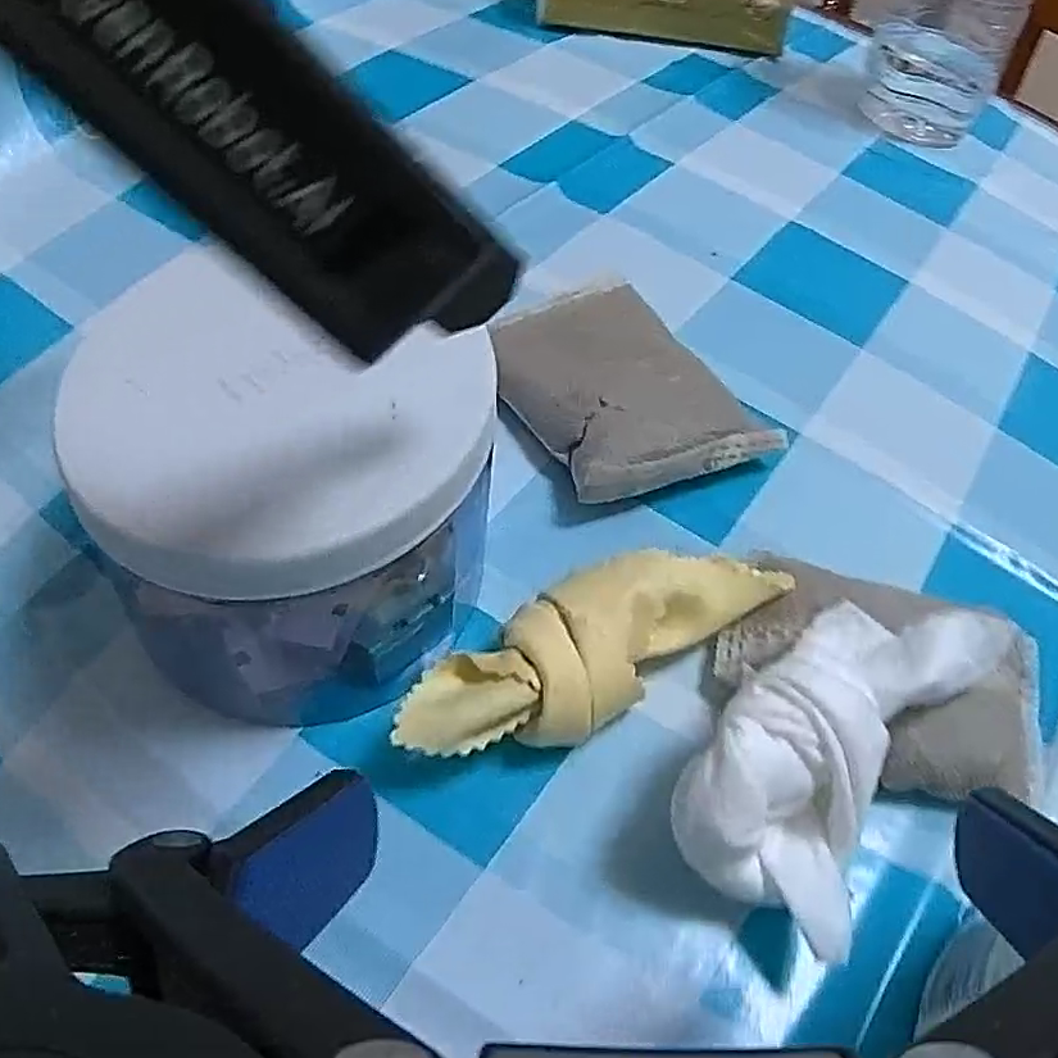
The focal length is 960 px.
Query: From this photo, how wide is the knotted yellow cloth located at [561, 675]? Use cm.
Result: 3.3
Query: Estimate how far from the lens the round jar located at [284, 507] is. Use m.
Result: 0.166
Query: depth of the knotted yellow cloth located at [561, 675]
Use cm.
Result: 21.0
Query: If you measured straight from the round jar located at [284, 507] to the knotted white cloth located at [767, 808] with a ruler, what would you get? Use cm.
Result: 11.1
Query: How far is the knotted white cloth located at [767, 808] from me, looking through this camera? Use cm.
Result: 18.9
